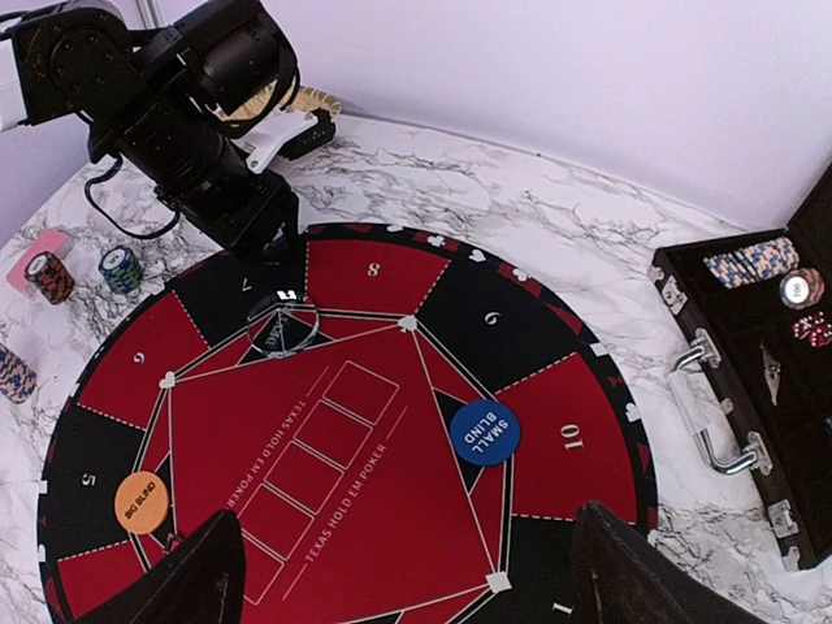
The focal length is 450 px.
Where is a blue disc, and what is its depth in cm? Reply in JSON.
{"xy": [484, 433], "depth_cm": 29.6}
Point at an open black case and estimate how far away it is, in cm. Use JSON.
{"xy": [728, 377], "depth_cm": 28.3}
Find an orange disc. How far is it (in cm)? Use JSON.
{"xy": [142, 502], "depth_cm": 26.7}
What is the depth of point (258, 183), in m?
0.310
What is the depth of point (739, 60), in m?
0.307
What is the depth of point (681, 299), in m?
0.329
